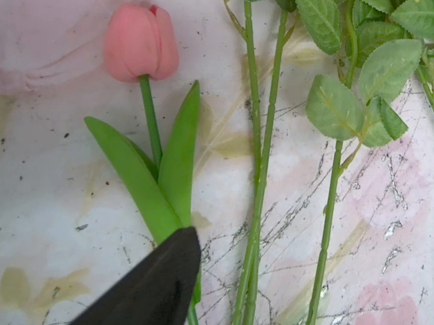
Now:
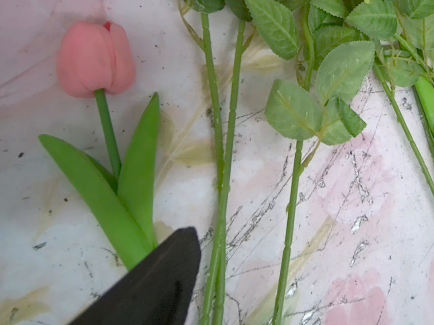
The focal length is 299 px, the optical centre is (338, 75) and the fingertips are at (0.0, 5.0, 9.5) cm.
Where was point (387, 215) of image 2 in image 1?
[421, 223]
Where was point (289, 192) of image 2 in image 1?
[326, 192]
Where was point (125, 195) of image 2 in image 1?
[164, 182]
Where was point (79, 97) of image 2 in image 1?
[123, 81]
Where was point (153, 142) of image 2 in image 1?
[192, 131]
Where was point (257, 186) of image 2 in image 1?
[292, 183]
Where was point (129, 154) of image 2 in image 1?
[170, 142]
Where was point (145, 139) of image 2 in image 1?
[185, 128]
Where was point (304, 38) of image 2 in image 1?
[347, 32]
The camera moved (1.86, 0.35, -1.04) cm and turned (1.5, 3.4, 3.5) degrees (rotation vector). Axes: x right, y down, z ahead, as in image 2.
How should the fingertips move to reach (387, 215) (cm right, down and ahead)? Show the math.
In image 1: (421, 223)
Lens distortion: small
Without the rotation = (421, 223) rotated by (-1.5, -3.4, -3.5) degrees = (412, 226)
Parallax in x = 412 - 387 = 25 px
Pixels from centre = 412 - 338 = 74 px
Depth = (focal length * move right - pixels from centre * move ahead) / parallax = (299 * 1.86 - 74 * (-1.04)) / 25 = (556.14 - (-76.96)) / 25 = 633.1 / 25 = 25.3 cm
Right of the camera ≈ 4.1 cm
Down from the camera ≈ 11.2 cm
Offset = (right, down, depth) - fingertips = (4.1, 11.2, 25.3) - (0.0, 5.0, 9.5) = (4.1, 6.2, 15.8) cm
Would the fingertips close on that exact spot? no
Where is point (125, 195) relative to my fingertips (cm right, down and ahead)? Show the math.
In image 1: (164, 182)
Lens distortion: small
Without the rotation = (164, 182) rotated by (-1.5, -3.4, -3.5) degrees = (145, 207)
Parallax in x = 145 - 125 = 20 px
Pixels from centre = 145 - 338 = -193 px
Depth = (focal length * move right - pixels from centre * move ahead) / parallax = (299 * 1.86 - (-193) * (-1.04)) / 20 = (556.14 - 200.72) / 20 = 355.42 / 20 = 17.8 cm
Right of the camera ≈ -12.7 cm
Down from the camera ≈ 6.7 cm
Offset = (right, down, depth) - fingertips = (-12.7, 6.7, 17.8) - (0.0, 5.0, 9.5) = (-12.7, 1.7, 8.3) cm
Would the fingertips close on that exact spot? no
